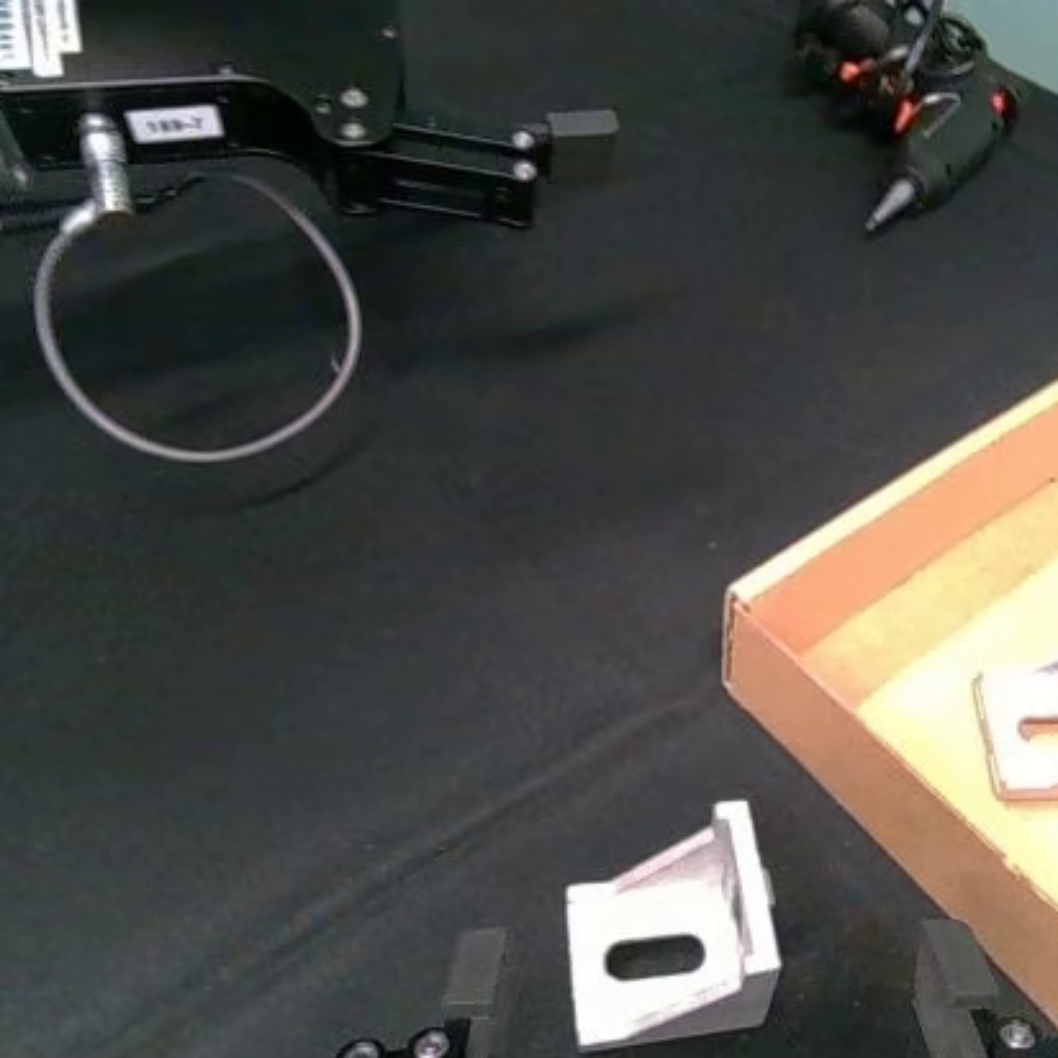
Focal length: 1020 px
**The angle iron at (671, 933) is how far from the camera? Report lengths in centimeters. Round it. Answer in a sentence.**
From the lens, the angle iron at (671, 933) is about 22 cm away.

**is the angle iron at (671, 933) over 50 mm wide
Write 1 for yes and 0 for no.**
0

